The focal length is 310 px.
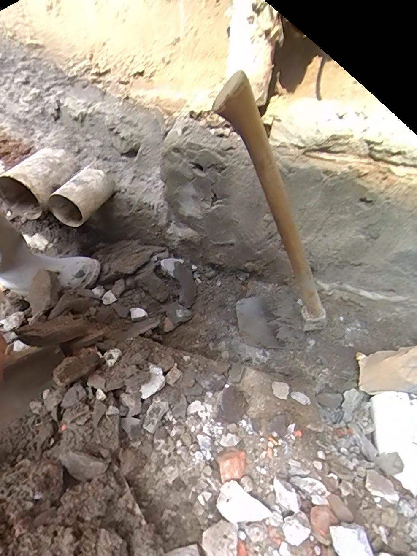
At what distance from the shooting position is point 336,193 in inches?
24.17

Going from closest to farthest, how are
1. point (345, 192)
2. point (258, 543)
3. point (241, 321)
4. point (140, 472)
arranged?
point (258, 543) < point (140, 472) < point (345, 192) < point (241, 321)

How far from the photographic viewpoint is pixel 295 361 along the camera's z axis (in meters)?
0.70

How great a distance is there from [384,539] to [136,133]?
0.88 metres

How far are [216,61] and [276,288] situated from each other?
20.60 inches

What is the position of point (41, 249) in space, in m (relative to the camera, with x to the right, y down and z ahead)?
(-0.541, -0.091, 1.000)

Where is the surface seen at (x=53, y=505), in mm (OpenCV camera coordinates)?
(-183, 269, 366)

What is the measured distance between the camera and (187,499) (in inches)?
17.01

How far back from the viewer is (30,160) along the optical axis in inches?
28.46

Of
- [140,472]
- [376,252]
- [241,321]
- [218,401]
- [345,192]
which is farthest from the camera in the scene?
[241,321]

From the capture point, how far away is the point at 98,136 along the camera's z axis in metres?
0.76

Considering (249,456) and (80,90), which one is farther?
(80,90)

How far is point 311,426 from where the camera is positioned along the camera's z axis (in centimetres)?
53.6

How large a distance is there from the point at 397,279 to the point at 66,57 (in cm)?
88.7

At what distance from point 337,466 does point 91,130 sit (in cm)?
87.3

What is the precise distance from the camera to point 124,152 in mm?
769

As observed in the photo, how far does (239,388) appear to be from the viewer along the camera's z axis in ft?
1.80

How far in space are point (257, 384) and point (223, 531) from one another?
0.715 feet

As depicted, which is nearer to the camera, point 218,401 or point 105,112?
point 218,401

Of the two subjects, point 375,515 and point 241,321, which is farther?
point 241,321

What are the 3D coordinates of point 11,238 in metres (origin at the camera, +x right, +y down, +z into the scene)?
(-0.443, -0.089, 0.695)

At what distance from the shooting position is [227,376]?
56.2 cm

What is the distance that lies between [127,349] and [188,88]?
0.55 m
